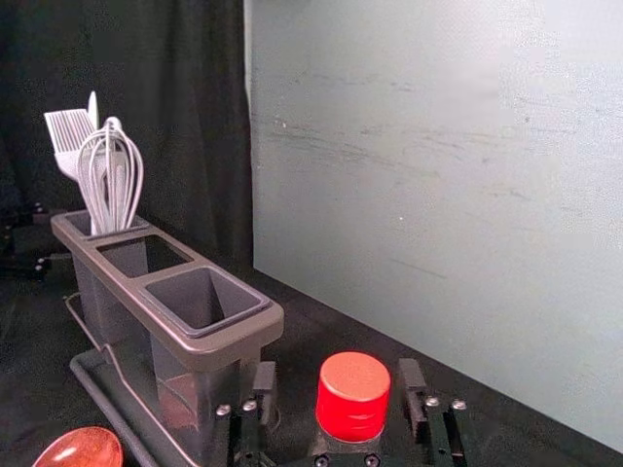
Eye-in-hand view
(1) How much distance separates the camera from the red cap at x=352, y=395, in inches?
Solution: about 5.7 in
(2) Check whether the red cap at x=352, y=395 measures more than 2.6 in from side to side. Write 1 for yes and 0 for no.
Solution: 0
